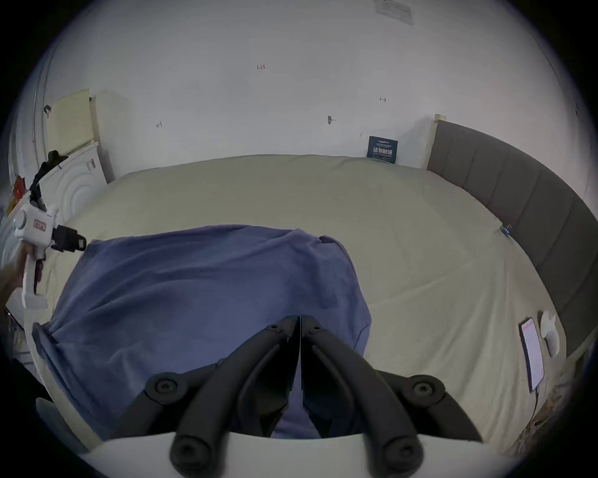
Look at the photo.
The range from the camera to the spot at (313, 211) is 372 millimeters.
The depth of the spot at (280, 259) is 242 millimeters.
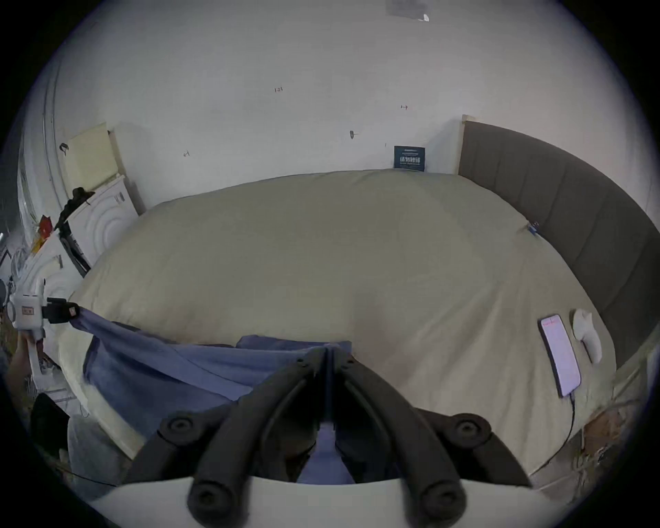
The range from the camera to the spot at (206, 220) is 609 millimeters.
The depth of the spot at (378, 217) is 496 millimeters.
